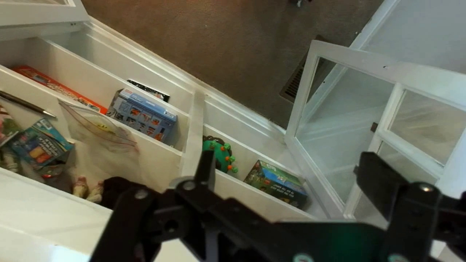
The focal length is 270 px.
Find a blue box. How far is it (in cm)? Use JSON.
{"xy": [145, 114], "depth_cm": 85.9}
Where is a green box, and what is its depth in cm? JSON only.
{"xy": [276, 183], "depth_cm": 95.2}
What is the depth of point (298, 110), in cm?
125.7
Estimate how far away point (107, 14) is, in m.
1.144
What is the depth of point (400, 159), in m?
0.642
